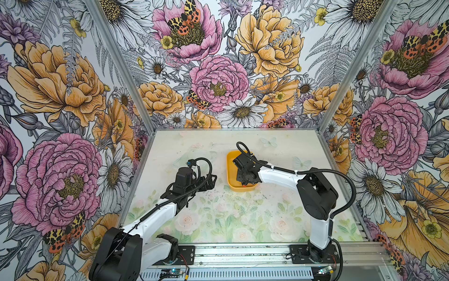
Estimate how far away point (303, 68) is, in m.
0.953
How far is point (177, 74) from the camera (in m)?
0.972
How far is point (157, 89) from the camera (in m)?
1.037
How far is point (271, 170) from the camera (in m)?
0.634
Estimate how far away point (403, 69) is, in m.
0.692
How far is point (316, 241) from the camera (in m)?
0.635
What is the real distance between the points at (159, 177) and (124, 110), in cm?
41.0
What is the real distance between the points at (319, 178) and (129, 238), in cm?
54.6
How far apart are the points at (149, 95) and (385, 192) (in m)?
1.300
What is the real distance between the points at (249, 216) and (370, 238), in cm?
57.8
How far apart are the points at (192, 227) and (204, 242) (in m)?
0.087
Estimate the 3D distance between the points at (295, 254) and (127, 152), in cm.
97.4
